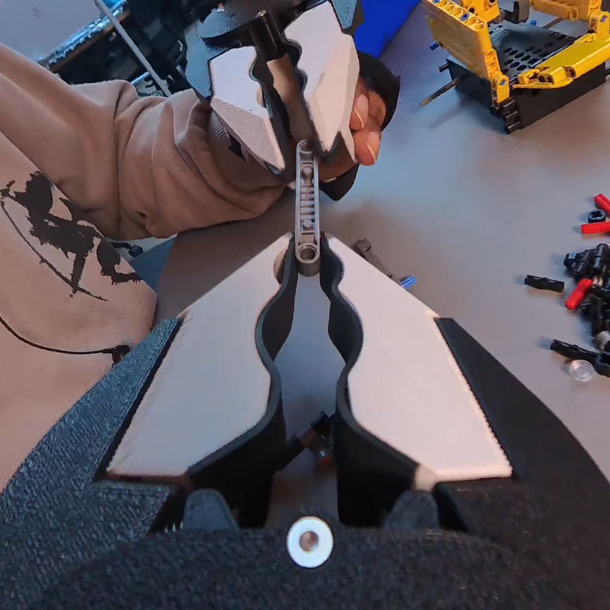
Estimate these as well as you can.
Input: If I'm looking through this camera, how far away is pixel column 24, row 235, in cm? Roughly is fine.
Output: Around 30 cm
Input: Find the distance between pixel column 251, row 76 and the camera. Answer in cm. Roughly is fine.
Output: Around 18 cm
Input: Pick the nearer of pixel column 493, row 144 and pixel column 238, row 95.
Output: Pixel column 238, row 95
